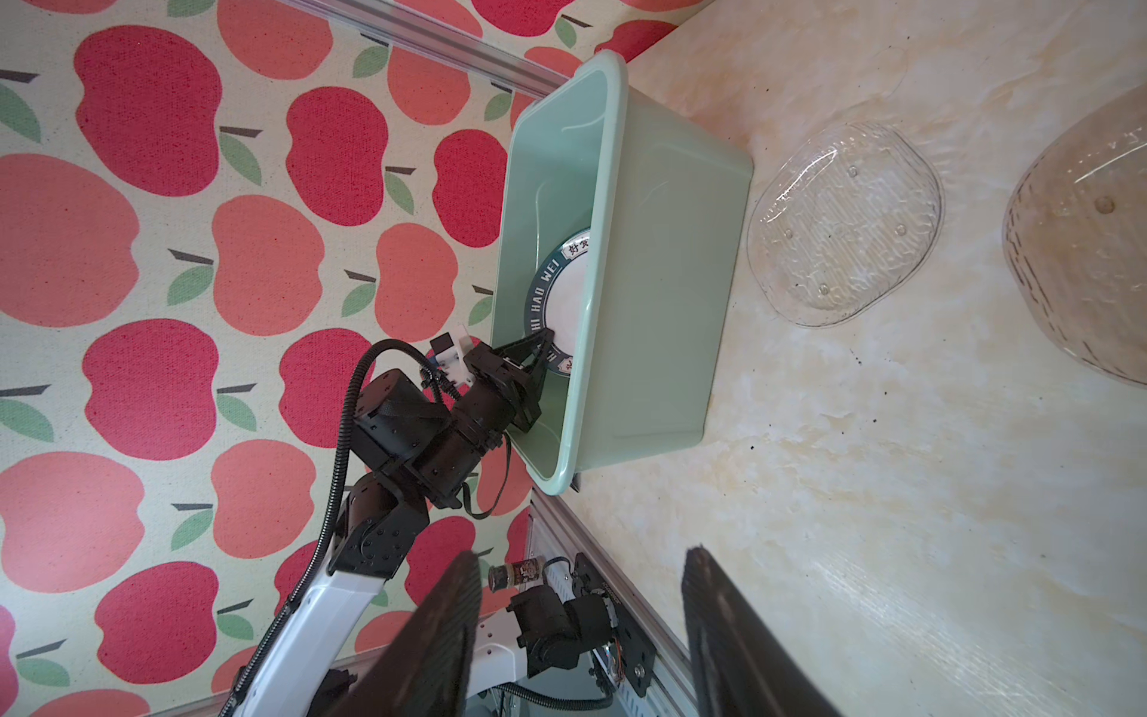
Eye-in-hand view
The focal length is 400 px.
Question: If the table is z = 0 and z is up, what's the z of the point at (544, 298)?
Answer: Approx. 0.143 meters.

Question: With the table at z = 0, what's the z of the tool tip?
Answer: Approx. 0.304 meters.

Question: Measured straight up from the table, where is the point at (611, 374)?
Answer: Approx. 0.152 meters.

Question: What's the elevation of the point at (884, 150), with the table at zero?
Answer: Approx. 0.000 meters.

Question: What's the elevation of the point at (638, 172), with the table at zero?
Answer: Approx. 0.155 meters.

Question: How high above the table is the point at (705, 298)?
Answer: Approx. 0.040 meters.

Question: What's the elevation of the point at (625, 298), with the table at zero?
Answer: Approx. 0.150 meters.

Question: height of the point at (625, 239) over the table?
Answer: Approx. 0.160 meters.

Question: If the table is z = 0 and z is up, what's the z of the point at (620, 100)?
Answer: Approx. 0.188 meters.

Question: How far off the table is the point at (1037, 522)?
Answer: Approx. 0.000 meters.

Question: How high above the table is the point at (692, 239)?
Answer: Approx. 0.076 meters.

